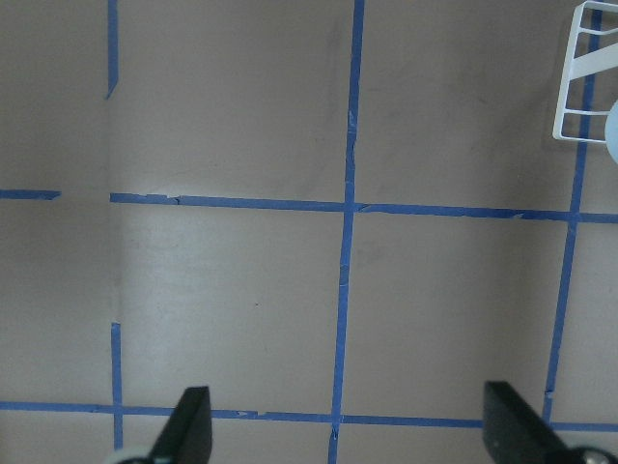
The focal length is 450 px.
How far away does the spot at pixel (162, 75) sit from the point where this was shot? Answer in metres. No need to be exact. Maybe 0.45 m.
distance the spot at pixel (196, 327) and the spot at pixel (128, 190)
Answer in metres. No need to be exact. My estimate is 0.16 m.
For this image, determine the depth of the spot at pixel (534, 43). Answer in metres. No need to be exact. Depth: 0.45 m.
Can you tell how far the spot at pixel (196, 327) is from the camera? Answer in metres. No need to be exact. Roughly 0.50 m from the viewpoint.
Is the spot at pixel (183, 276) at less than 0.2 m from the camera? no
